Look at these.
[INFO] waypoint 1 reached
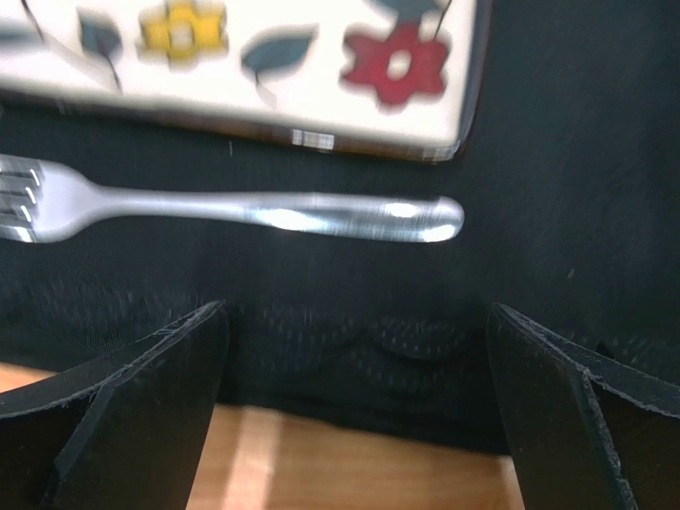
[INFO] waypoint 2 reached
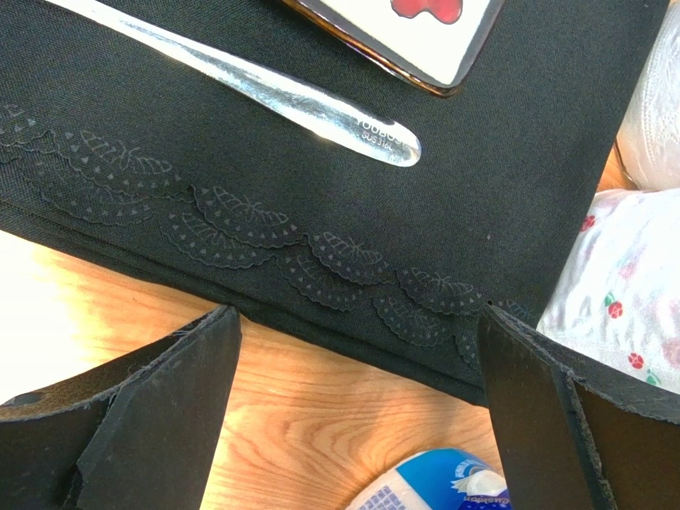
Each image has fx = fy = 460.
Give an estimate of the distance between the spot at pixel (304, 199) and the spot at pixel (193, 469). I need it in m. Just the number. 0.086
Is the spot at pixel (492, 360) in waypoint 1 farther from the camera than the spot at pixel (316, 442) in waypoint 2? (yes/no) No
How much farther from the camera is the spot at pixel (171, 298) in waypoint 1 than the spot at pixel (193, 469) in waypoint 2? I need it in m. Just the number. 0.055
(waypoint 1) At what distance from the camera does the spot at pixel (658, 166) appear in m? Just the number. 0.162
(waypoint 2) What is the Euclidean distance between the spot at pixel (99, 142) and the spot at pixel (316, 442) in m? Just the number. 0.126
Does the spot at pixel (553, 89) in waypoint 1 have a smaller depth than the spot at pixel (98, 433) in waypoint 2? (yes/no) No
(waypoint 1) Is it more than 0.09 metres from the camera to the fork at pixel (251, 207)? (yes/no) Yes
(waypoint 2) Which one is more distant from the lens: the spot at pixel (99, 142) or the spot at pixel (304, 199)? spot at pixel (304, 199)
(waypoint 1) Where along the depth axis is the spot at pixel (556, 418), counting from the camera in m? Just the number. 0.098
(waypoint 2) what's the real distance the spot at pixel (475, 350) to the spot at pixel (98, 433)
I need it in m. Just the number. 0.143
